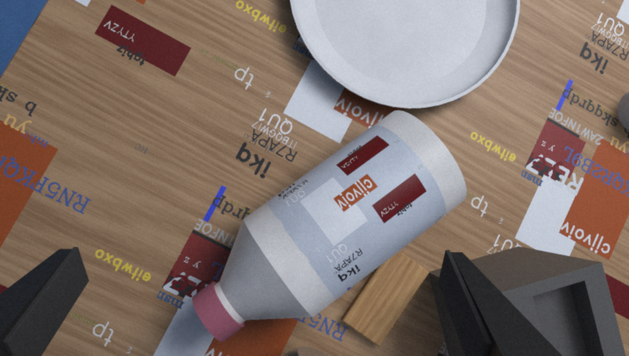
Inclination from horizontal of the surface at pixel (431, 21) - 0 degrees
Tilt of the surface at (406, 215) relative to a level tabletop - 24 degrees
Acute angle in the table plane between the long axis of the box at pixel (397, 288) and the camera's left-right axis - 54 degrees
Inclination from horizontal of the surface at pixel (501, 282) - 90 degrees
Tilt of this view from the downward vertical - 7 degrees
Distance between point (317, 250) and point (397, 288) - 9.2 cm
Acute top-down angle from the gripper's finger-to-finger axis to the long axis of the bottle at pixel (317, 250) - 37 degrees
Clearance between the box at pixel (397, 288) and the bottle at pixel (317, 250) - 1.3 cm
